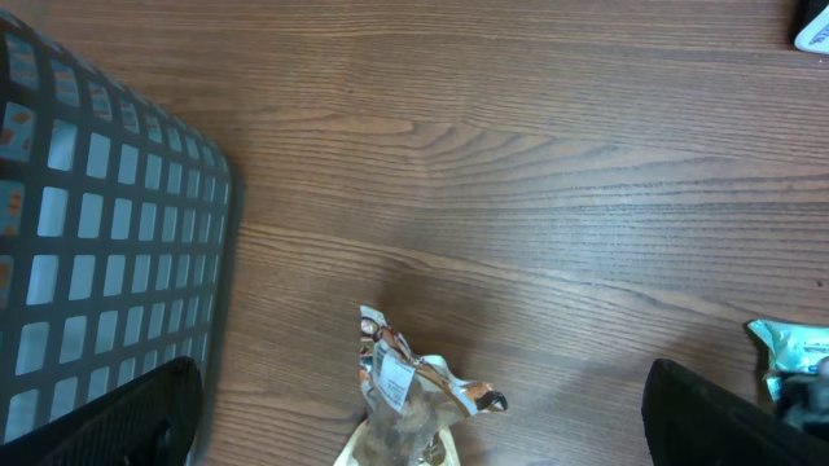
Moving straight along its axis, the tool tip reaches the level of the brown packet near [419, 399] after 15.2 cm.
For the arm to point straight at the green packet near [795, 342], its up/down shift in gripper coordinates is 15.1 cm down.
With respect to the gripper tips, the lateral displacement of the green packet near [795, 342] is 30.3 cm to the right.
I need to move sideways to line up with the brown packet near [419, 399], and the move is 0.2 cm to the right.
